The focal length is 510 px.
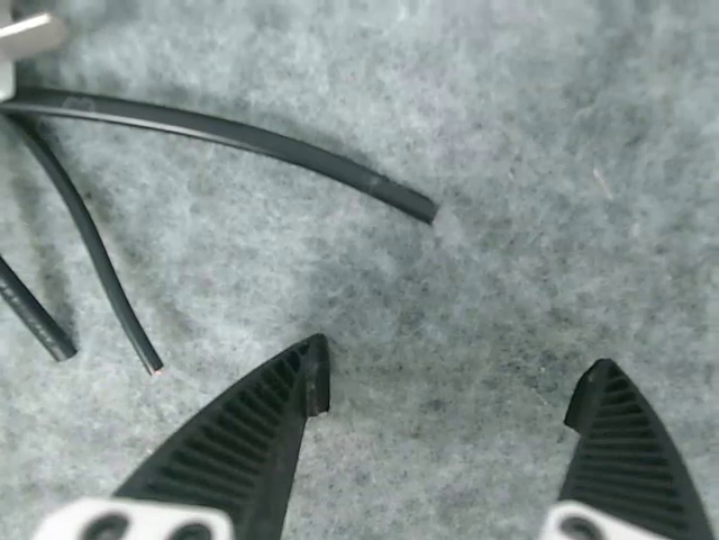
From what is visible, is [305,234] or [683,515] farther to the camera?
[305,234]

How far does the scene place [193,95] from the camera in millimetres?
109

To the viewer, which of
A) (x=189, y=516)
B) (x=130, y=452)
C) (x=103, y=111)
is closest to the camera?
(x=189, y=516)

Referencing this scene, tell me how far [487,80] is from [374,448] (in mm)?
90

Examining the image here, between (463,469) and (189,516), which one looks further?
(463,469)

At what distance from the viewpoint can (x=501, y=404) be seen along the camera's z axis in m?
0.12

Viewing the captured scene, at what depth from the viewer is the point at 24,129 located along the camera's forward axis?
0.350 feet

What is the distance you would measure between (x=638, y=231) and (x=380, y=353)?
0.07 meters

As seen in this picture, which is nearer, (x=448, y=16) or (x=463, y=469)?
(x=448, y=16)

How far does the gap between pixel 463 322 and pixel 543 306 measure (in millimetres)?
19

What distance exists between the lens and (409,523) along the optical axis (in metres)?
0.13

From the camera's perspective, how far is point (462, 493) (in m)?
0.13

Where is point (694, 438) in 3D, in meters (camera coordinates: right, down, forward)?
(0.083, 0.043, 0.129)

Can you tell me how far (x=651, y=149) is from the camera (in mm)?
114

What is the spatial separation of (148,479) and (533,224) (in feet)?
0.30

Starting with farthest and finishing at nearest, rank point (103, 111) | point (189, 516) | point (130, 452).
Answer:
point (130, 452)
point (103, 111)
point (189, 516)

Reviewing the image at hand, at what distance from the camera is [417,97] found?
0.11 m

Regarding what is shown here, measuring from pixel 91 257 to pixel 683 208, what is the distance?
134 millimetres

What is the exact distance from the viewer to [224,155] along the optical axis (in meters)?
0.11

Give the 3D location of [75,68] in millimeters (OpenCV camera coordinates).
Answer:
(-62, -43, 107)

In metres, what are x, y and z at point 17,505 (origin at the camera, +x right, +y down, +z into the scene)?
(-0.089, 0.059, 0.126)

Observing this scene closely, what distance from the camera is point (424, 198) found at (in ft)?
0.37

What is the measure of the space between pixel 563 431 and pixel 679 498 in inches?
1.89
